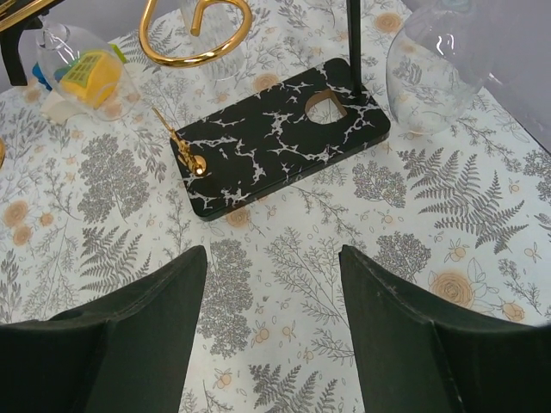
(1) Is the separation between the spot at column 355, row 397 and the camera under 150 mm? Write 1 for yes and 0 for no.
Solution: 0
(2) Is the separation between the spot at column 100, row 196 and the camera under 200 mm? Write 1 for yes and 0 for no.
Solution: 0
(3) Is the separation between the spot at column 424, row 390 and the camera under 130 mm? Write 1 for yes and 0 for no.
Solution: 1
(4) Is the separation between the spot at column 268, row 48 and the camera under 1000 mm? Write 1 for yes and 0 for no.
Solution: 1
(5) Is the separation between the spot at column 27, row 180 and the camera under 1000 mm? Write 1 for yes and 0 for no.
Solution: 1
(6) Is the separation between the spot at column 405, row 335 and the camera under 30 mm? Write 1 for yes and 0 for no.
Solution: 0
